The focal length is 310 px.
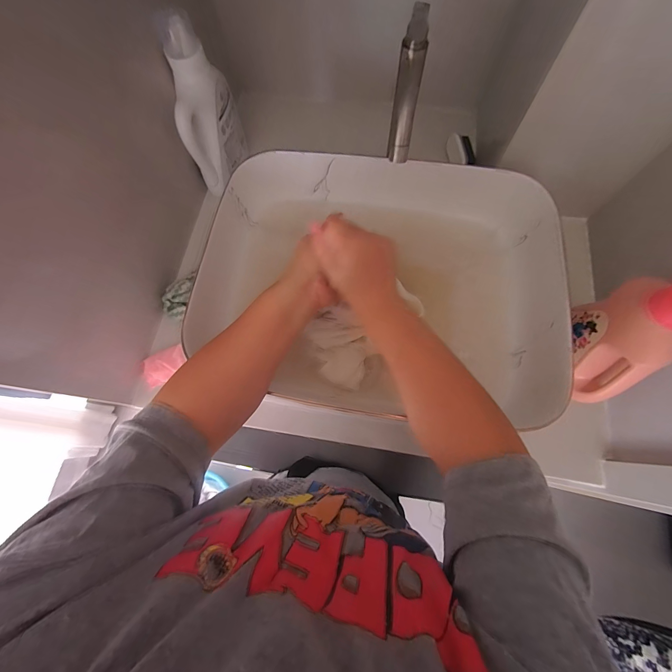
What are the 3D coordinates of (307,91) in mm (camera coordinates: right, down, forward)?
(-61, -532, 685)

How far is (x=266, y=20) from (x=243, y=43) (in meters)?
0.057

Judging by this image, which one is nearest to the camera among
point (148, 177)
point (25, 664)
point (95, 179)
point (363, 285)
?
point (25, 664)

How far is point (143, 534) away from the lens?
23.3 centimetres

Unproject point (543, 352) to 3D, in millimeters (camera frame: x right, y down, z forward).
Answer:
(280, 22, 425)

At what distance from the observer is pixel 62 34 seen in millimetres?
387

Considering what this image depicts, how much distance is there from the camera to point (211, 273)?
0.462m

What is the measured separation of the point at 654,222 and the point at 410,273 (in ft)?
1.180

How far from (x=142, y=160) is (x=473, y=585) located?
737mm

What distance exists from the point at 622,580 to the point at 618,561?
51 mm

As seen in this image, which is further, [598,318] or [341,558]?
[598,318]

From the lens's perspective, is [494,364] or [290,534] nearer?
[290,534]

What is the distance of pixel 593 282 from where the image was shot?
0.577 metres

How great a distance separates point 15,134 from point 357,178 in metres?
0.462

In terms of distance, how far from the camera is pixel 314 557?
0.264 metres

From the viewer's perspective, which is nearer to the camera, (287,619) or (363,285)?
(287,619)

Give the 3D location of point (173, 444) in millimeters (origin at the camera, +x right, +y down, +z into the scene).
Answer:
(-155, 103, 300)

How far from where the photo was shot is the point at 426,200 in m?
0.523

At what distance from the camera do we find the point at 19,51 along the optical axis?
35.6 cm

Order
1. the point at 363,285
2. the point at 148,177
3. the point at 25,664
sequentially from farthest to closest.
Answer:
the point at 148,177 > the point at 363,285 > the point at 25,664

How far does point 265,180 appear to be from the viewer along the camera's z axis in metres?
0.532

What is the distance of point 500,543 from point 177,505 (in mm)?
267

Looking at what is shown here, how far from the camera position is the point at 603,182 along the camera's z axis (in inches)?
20.80
